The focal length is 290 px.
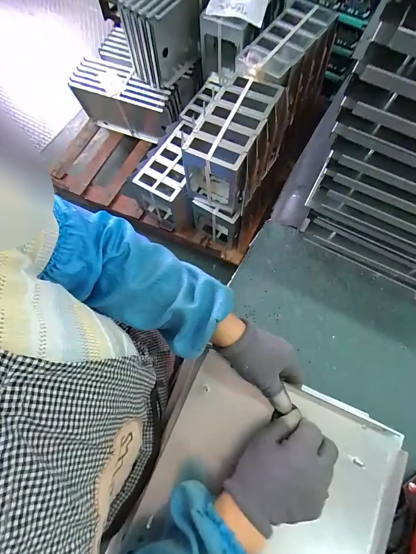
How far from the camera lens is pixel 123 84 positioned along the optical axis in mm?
1197

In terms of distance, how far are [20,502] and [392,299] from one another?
0.59 m

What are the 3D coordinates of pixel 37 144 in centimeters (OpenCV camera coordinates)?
(-98.8, -76.8, 166.5)

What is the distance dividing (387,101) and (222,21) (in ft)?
3.21

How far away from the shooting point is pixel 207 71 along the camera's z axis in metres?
1.17

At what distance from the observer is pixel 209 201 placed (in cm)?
101.4

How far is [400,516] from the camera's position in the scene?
41.9 centimetres

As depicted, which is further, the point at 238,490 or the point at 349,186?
the point at 349,186

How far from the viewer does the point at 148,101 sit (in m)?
1.12

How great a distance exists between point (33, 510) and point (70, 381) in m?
0.07

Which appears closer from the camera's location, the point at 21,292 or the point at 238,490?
the point at 21,292

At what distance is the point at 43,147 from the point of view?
5.400 ft

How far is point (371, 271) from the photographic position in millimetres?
549

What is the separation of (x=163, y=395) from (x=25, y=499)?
0.854 feet

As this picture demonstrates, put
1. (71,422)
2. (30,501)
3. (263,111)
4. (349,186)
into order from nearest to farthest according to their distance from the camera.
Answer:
(30,501)
(71,422)
(349,186)
(263,111)

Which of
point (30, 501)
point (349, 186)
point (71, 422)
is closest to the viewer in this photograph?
point (30, 501)

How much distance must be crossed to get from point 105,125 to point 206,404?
142.8cm

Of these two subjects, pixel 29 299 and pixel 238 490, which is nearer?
pixel 29 299

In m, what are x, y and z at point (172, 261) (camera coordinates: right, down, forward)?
(-0.042, -0.018, 0.338)

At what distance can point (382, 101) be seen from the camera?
0.32m

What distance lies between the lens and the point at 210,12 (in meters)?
0.95

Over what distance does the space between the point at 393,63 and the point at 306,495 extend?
436mm

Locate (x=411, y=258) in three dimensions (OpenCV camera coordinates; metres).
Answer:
(0.349, -0.031, 0.493)
